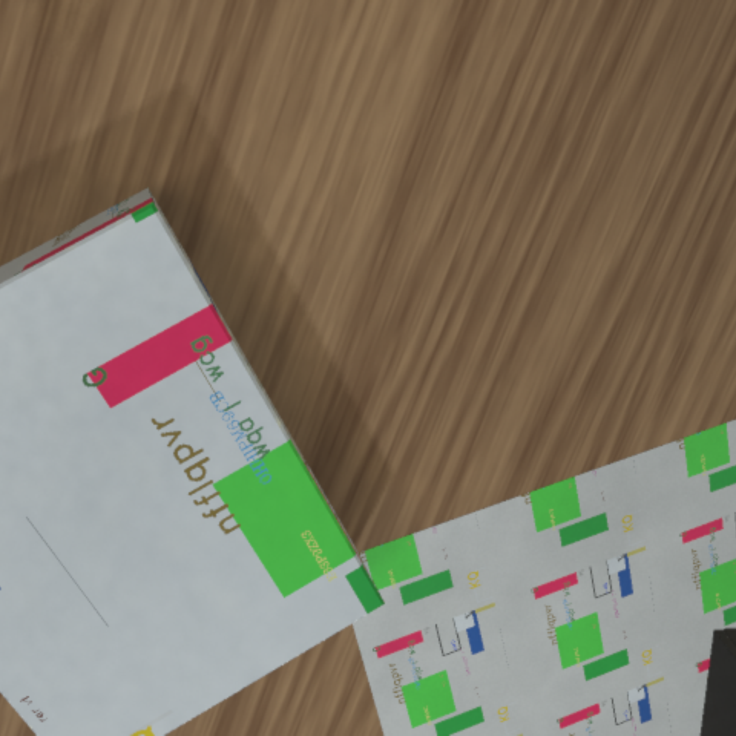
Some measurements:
Seen from the wrist camera, the sheet of paper located at (722, 540) is offset from the fingertips by 13.7 cm to the right.
Along where the gripper points, the separation between its tips and the box located at (86, 483) is 9.4 cm.
Seen from the wrist camera, pixel (333, 180) sits off the gripper axis vertically, at 5.4 cm up.
